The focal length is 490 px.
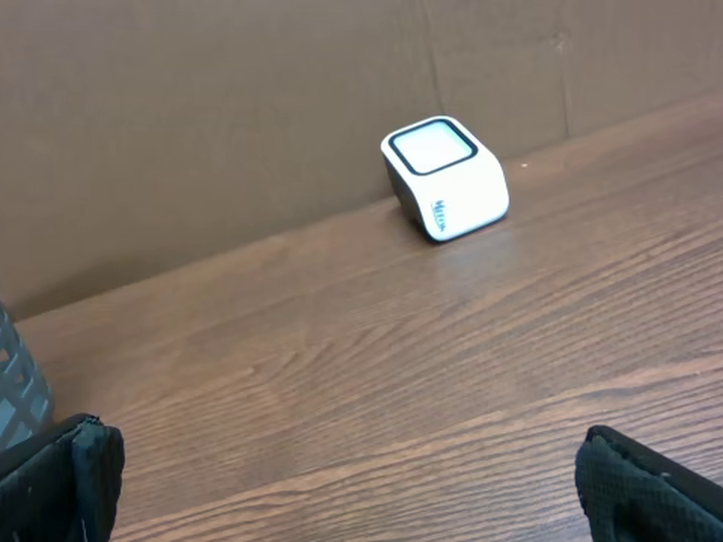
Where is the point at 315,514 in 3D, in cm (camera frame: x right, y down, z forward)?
(-2.6, 13.7, 27.3)

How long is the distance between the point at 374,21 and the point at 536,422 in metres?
0.443

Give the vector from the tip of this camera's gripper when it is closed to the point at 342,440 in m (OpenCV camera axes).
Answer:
(-0.008, 0.074, 0.216)

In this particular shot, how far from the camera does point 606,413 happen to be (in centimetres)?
27.6

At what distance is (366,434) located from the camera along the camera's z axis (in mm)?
311

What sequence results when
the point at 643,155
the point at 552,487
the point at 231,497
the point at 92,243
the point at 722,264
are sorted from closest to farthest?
the point at 552,487
the point at 231,497
the point at 722,264
the point at 643,155
the point at 92,243

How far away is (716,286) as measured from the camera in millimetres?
332

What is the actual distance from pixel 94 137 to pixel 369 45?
0.336 meters

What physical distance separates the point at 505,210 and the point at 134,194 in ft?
1.442

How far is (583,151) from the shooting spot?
1.877 feet

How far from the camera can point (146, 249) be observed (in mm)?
636

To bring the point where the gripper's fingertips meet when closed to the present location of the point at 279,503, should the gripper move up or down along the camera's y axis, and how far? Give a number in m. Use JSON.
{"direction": "down", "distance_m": 0.103}

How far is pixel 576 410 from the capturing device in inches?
11.14

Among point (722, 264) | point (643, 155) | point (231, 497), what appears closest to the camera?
point (231, 497)

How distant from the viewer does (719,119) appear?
0.537 metres

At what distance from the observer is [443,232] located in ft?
1.562

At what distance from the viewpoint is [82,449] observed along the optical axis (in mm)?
85

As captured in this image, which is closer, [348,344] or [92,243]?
[348,344]

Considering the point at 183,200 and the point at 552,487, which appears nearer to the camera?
the point at 552,487

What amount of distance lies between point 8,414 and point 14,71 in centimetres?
40.2

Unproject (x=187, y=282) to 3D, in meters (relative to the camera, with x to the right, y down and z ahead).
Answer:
(-0.209, 0.014, 0.580)

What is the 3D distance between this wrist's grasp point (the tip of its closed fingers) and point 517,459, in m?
0.206

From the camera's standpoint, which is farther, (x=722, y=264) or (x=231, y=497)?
(x=722, y=264)

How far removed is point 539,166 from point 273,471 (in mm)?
447

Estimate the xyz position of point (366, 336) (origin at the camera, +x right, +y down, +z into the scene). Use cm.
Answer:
(0.4, 5.3, 39.5)

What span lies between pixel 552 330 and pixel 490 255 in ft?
0.388

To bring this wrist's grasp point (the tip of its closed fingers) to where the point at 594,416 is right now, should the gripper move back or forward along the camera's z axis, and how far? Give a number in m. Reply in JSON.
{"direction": "forward", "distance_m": 0.182}
